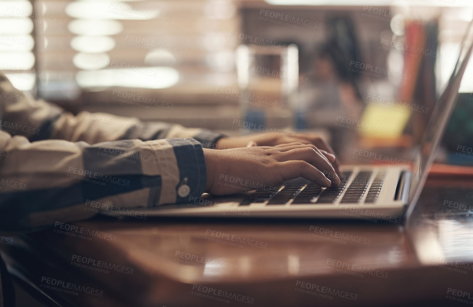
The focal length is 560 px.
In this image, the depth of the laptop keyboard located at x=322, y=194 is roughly 42.5 cm.
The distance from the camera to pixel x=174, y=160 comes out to 42.2 cm.
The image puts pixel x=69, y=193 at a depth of 39.8 cm.
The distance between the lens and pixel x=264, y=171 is 43.4 cm.
